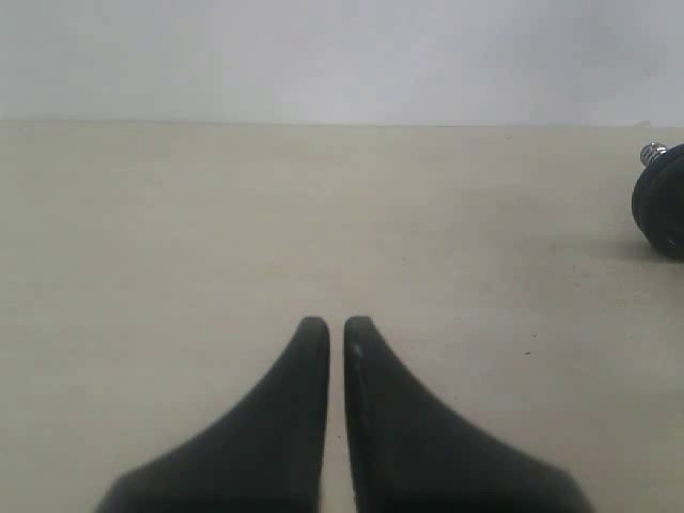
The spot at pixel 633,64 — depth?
approx. 60.3 centimetres
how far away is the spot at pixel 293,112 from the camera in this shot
approx. 67.2 centimetres
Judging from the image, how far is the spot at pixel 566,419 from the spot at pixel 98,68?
approx. 63.0 centimetres
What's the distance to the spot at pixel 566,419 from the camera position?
approx. 30.4 centimetres
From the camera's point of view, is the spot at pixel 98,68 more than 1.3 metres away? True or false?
false
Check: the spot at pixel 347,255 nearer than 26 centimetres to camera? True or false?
false
